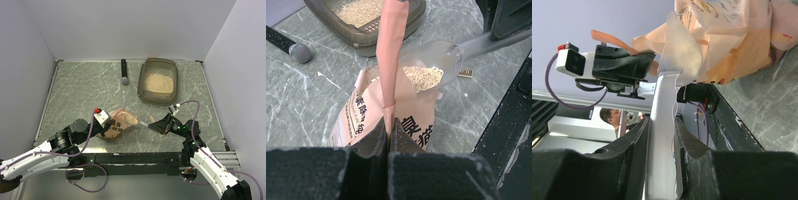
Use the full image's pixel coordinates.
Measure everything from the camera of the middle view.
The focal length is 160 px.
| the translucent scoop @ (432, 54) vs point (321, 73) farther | Point (321, 73). |
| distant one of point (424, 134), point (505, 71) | Point (505, 71). |
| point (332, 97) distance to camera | 16 inches. |
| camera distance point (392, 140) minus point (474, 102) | -11 inches. |
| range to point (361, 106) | 7 inches. |
